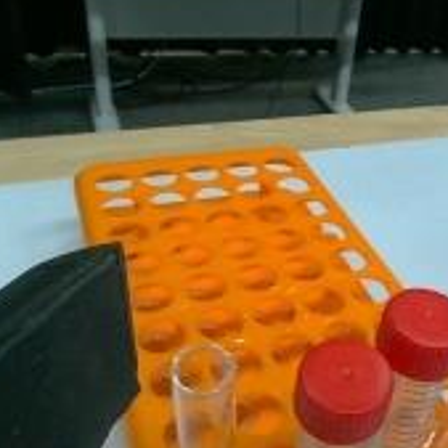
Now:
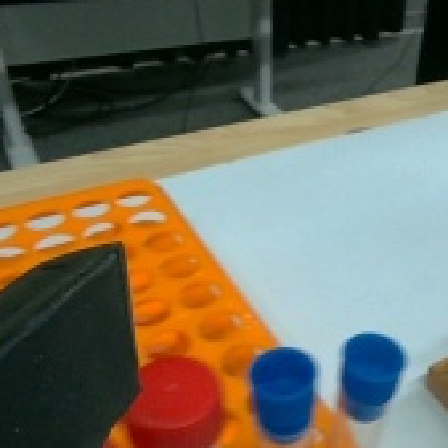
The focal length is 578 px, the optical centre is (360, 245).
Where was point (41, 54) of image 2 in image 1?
[138, 30]
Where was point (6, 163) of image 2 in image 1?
[92, 129]
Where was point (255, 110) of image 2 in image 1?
[329, 107]
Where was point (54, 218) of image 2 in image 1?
[209, 173]
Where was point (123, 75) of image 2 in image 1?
[206, 60]
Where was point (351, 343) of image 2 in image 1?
out of view
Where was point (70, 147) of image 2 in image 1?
[151, 121]
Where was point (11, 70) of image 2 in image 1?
[110, 42]
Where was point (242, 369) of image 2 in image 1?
hidden
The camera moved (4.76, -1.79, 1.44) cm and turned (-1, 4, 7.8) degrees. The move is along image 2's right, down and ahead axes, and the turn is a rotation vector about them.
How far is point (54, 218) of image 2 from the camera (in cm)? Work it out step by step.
In image 1: (209, 173)
Lens distortion: small
Corrected for the turn = (209, 173) rotated by (1, -4, -7.8) degrees = (155, 186)
Disparity in x = 155 - 54 = 101 px
Pixels from centre = 155 - 360 = -205 px
Depth = (focal length * move right - pixels from centre * move ahead) / disparity = (578 * 4.76 - (-205) * 1.44) / 101 = (2751.28 - (-295.2)) / 101 = 3046.48 / 101 = 30.2 cm
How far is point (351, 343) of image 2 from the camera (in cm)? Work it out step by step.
In image 1: out of view, so can't triangulate
Depth ≈ 14.7 cm
